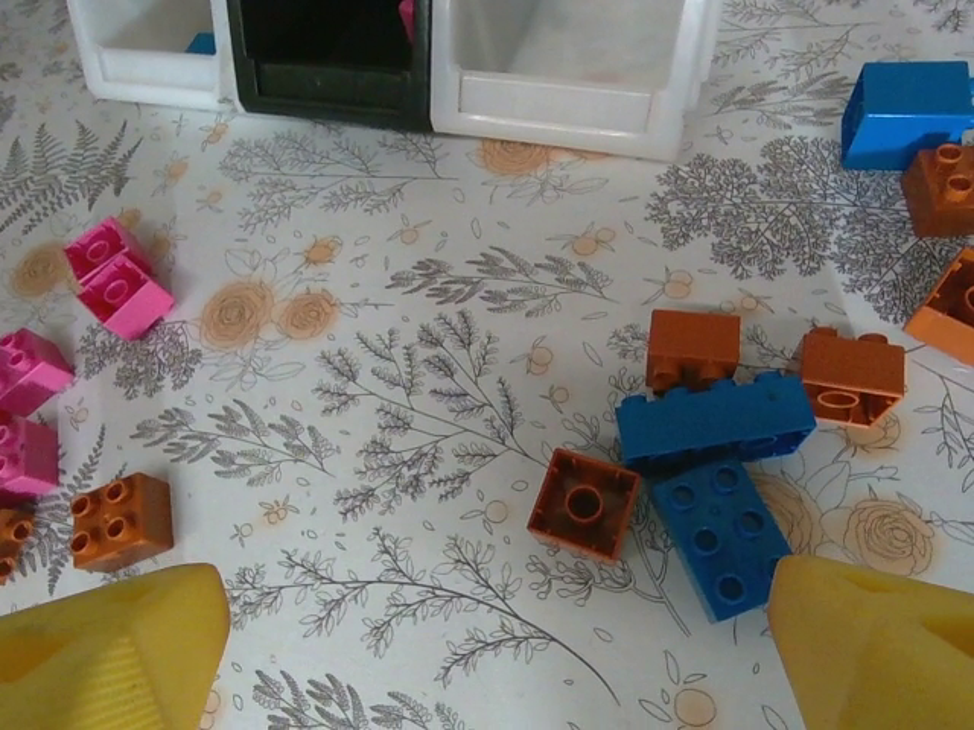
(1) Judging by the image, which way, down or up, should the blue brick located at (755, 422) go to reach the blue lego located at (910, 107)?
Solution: up
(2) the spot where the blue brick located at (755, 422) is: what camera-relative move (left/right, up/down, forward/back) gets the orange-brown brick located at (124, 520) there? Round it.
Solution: right by 24 cm, up by 4 cm, back by 4 cm
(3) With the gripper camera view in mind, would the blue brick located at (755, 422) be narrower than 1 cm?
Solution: no
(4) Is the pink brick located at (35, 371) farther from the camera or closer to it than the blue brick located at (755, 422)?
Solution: farther
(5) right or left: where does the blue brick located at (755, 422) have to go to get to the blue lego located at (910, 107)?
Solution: right
